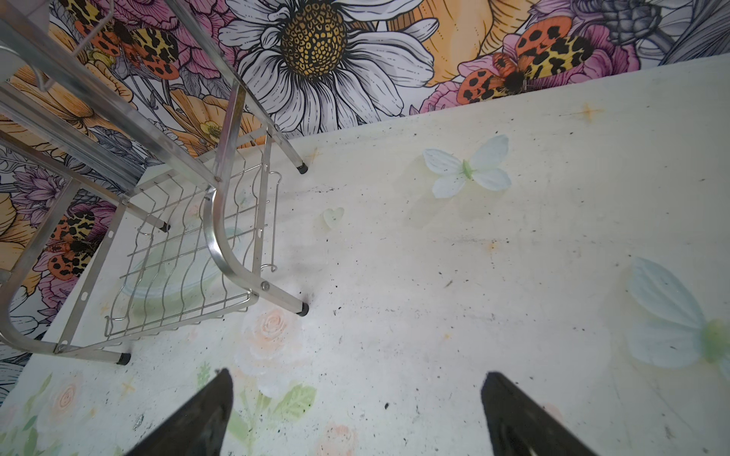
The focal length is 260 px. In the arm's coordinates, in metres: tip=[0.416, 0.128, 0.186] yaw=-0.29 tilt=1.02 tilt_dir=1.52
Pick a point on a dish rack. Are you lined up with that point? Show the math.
Dish rack: at (188, 274)
Where the gripper would land if lowered straight down: (423, 391)
Error right in the image ≈ -0.365 m
Error up in the image ≈ 0.163 m
Image right, in the arm's axes = (cos(yaw), sin(yaw)) = (cos(-0.29), sin(-0.29)) = (0.958, -0.286)
Image up, in the arm's axes = (-sin(yaw), cos(yaw)) = (0.286, 0.958)
Move = error right × image right + error up × image up = -0.365 × (0.958, -0.286) + 0.163 × (0.286, 0.958) = (-0.303, 0.261) m
Target = tip + move = (0.416, 0.128) + (-0.303, 0.261) = (0.113, 0.389) m
Distance to move = √((-0.303)² + 0.261²) = 0.400 m
Lined up (within 0.02 m)? 0.400 ≥ 0.02, so no
